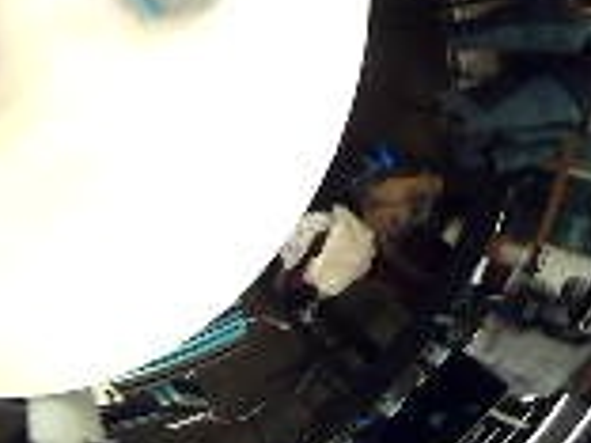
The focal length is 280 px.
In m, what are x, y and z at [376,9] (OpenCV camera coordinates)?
(0.515, -1.043, 1.240)

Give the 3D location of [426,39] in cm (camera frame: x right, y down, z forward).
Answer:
(97.0, -108.6, 163.5)

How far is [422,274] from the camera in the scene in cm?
151.9

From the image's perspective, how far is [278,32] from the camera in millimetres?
213

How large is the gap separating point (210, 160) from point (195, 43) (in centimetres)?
10.2

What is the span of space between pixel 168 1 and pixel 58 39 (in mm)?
88

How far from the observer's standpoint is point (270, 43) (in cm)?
21.5

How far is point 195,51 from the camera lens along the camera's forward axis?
17.8 centimetres

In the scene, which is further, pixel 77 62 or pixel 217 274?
pixel 217 274

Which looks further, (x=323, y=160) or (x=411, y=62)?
(x=411, y=62)

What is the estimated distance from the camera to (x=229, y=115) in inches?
8.84

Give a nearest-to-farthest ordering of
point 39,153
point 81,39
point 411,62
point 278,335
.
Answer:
point 81,39 → point 39,153 → point 411,62 → point 278,335

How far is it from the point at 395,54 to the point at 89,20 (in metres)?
1.732

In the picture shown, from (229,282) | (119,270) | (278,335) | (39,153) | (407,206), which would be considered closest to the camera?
(39,153)

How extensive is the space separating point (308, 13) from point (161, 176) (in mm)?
206

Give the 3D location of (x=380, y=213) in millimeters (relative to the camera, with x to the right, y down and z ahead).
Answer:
(316, -14, 1118)

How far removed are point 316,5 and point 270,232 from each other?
242mm

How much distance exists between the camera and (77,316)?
0.779 feet

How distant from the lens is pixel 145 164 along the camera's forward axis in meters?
0.202

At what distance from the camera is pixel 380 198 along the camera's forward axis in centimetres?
110.9

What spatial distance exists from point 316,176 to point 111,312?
0.255 m

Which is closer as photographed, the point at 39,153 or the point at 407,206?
the point at 39,153

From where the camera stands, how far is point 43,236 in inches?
7.11
